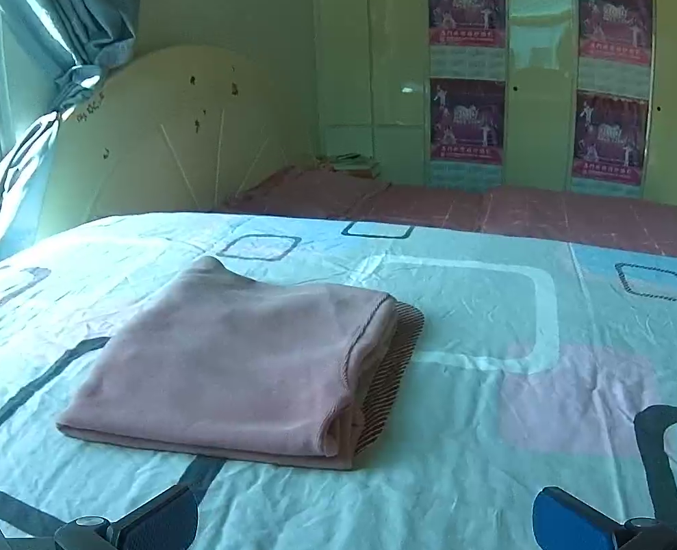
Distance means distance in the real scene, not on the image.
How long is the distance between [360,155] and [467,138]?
0.595 m

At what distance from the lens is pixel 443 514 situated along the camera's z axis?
0.940 ft

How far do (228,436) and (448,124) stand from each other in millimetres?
2507

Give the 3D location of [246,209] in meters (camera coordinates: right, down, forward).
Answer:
(-0.330, -0.239, 1.810)

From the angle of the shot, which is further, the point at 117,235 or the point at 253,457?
the point at 117,235

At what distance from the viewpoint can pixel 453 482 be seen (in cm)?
31.1

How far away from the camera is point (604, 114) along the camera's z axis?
7.486 feet

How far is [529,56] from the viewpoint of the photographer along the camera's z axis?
2.305 m

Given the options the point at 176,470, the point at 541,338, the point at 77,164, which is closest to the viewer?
the point at 176,470

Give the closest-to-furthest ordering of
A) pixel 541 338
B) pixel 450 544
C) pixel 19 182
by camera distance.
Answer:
pixel 450 544 < pixel 541 338 < pixel 19 182

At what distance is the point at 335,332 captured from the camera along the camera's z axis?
455 millimetres

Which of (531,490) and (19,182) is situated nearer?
(531,490)

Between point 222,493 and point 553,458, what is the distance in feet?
0.764

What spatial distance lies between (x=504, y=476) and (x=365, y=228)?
0.545m

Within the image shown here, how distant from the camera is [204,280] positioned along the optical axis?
1.739 feet

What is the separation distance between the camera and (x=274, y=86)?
2.194 metres

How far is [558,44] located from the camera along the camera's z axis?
222.9 cm

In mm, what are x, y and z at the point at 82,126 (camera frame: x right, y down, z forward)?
(-664, -412, 1185)

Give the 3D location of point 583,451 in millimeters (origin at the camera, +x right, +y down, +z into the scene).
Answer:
(179, 123, 325)

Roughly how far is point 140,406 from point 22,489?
0.391 ft

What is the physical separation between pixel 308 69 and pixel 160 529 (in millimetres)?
2746

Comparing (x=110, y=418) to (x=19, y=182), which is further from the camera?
(x=19, y=182)

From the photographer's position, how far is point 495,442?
0.344 m
